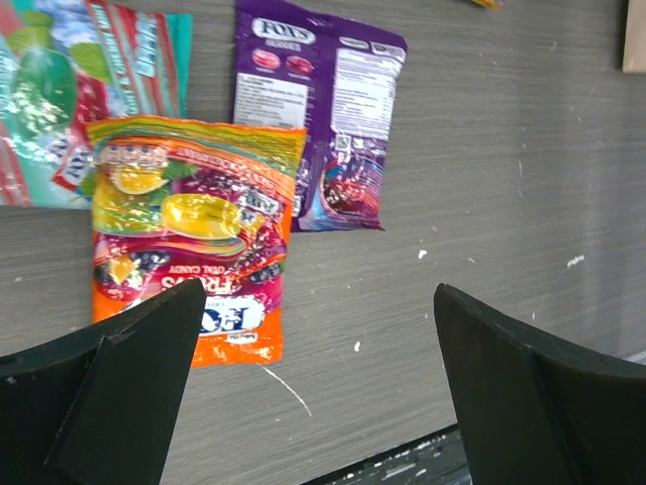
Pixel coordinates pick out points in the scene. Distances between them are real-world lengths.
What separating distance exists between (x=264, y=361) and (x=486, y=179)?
280 millimetres

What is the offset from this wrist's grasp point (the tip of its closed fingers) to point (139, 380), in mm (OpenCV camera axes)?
(-44, 17, -51)

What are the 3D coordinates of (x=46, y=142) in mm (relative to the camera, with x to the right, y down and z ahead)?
(-161, -59, 229)

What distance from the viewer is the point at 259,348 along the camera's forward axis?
0.310 metres

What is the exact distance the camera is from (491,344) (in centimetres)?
9.9

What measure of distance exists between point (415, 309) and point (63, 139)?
31.3 centimetres

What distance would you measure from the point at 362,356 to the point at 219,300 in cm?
15.3

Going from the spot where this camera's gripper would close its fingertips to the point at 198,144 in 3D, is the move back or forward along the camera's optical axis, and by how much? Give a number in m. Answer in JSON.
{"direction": "forward", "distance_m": 0.103}

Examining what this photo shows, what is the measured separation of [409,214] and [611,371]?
30.8 cm

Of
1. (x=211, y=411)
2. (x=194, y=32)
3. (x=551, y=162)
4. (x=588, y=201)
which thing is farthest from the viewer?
(x=588, y=201)

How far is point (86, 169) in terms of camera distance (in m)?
0.241

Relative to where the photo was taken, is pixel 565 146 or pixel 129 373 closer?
pixel 129 373

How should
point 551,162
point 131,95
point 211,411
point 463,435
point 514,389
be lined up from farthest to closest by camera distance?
point 551,162
point 211,411
point 131,95
point 463,435
point 514,389

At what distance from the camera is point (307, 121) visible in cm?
29.1

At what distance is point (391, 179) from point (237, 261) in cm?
16.0

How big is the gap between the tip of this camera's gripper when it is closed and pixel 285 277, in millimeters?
177

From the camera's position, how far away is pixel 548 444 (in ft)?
0.243

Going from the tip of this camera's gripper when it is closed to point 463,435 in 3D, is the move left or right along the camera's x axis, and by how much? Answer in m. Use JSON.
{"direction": "right", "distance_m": 0.044}

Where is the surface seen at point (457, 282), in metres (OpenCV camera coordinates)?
(0.137, 0.039, 0.403)

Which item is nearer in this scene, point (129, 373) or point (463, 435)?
point (129, 373)

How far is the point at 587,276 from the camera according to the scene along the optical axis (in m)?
0.494

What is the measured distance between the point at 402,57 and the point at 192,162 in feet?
0.605

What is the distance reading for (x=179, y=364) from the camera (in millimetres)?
125

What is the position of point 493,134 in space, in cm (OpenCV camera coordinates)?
(17.3, -11.1, 40.1)

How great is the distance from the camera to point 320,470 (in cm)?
36.0

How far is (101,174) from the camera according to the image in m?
0.230

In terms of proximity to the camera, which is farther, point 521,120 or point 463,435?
point 521,120
